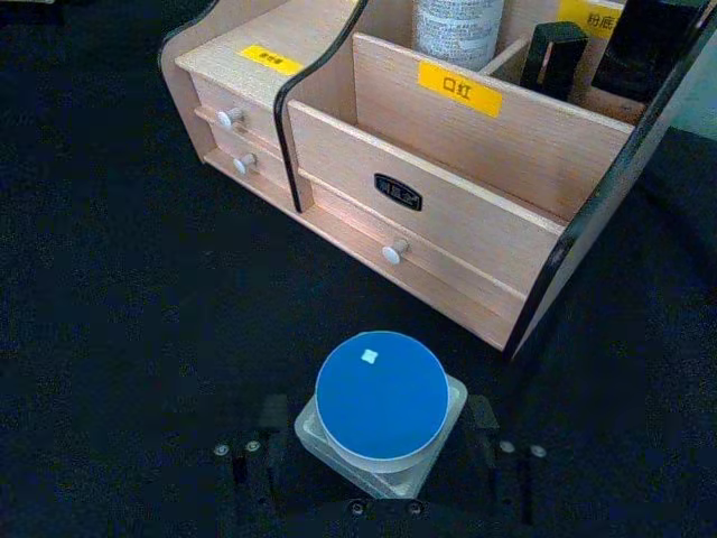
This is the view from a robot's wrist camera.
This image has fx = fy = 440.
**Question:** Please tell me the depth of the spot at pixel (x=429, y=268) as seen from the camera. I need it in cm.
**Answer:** 26.1

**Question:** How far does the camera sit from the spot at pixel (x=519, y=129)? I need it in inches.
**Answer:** 8.6

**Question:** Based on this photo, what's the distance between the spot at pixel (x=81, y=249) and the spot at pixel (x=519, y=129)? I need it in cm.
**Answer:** 29.3

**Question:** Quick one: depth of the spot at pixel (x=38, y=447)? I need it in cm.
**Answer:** 22.7

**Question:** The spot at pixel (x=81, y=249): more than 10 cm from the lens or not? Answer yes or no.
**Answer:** Yes.

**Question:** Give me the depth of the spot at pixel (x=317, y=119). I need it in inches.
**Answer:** 9.1

